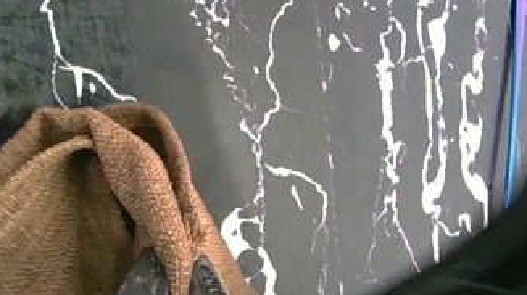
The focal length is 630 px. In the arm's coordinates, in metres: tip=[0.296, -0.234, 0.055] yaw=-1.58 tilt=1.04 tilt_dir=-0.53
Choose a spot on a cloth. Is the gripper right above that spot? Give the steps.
Cloth: pixel (33, 242)
Spot straight below the gripper: (83, 250)
Offset right in the image ≈ -0.024 m
Offset up in the image ≈ 0.005 m
Image right, in the arm's axes = (cos(yaw), sin(yaw)) = (cos(-1.58), sin(-1.58)) = (-0.009, -1.000)
Image up, in the arm's axes = (-sin(yaw), cos(yaw)) = (1.000, -0.009)
Move = offset right × image right + offset up × image up = -0.024 × (-0.009, -1.000) + 0.005 × (1.000, -0.009) = (0.005, 0.024) m
Target = tip + move = (0.296, -0.234) + (0.005, 0.024) = (0.301, -0.210) m
Length of the move = √(0.005² + 0.024²) = 0.025 m
Lined up (within 0.02 m)? 0.025 ≥ 0.02, so no
